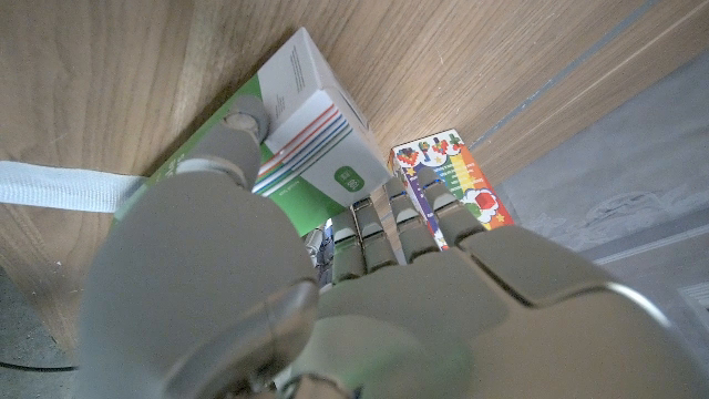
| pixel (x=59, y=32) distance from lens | 11.6cm |
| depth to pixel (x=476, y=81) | 24.8cm |
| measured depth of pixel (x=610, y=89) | 36.6cm |
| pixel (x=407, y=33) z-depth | 17.9cm |
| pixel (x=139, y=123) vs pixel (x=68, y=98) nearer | pixel (x=68, y=98) |
